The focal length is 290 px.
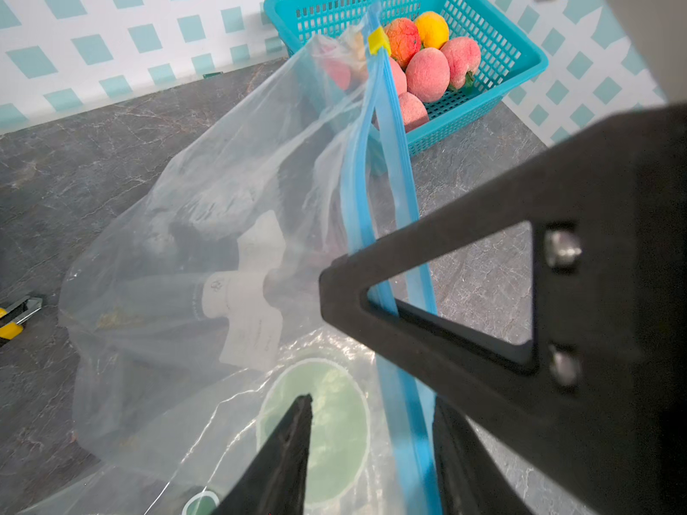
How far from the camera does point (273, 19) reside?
35.1 centimetres

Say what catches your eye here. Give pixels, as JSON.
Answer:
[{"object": "clear zip-top bag", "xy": [205, 187]}, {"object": "yellow slider", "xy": [378, 41]}]

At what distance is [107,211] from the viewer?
34.5 centimetres

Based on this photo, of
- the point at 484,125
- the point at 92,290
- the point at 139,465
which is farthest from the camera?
the point at 484,125

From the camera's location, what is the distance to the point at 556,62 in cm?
47.6

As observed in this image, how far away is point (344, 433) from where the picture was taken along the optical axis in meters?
0.28

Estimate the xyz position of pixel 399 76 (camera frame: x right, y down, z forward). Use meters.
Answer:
(0.082, -0.244, 0.401)

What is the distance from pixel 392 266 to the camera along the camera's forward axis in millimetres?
69

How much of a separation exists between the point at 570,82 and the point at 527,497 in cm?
59.7

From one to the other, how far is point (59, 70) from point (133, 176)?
0.527 ft

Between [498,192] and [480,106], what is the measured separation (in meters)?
0.38

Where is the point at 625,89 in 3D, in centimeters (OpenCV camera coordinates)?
(45.2, -25.3, 41.2)

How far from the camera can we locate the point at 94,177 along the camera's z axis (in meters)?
0.36

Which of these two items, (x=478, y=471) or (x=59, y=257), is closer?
(x=478, y=471)

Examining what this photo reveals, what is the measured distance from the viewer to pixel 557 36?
1.506 ft

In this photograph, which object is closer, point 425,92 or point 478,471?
point 478,471

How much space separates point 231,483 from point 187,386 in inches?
3.53

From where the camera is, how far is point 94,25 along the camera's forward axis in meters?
0.37
